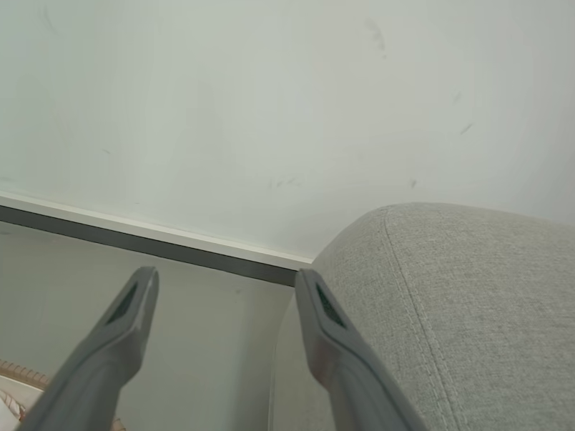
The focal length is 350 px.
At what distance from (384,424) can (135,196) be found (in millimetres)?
601

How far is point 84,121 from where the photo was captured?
518 mm

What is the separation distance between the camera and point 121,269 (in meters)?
0.60

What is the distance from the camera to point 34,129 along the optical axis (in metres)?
0.52

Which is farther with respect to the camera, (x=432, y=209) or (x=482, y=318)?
(x=432, y=209)

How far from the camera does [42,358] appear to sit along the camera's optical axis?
41.8cm

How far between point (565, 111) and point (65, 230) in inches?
31.96

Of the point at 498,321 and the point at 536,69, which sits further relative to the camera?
the point at 536,69

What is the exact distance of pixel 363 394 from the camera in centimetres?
6.6

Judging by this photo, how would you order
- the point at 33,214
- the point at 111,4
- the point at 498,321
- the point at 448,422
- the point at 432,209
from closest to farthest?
the point at 448,422 → the point at 498,321 → the point at 432,209 → the point at 111,4 → the point at 33,214

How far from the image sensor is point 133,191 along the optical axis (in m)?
0.58

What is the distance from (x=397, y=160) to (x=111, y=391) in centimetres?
53.5

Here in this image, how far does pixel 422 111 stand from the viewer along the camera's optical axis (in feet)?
1.70

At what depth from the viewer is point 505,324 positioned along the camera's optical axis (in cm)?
19.8

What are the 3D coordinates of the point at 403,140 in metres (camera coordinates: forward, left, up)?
(0.538, -0.160, 0.105)

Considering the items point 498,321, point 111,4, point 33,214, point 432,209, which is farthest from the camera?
point 33,214

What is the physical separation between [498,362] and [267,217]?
455mm

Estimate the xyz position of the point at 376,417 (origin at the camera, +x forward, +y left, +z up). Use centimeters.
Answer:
(6.1, -1.6, -3.6)

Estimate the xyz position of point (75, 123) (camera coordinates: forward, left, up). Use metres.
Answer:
(0.519, 0.333, 0.148)

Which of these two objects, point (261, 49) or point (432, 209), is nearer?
point (432, 209)

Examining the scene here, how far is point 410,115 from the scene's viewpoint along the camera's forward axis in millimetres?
519

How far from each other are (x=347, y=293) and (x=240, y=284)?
41.4cm

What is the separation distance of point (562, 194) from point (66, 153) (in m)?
0.78
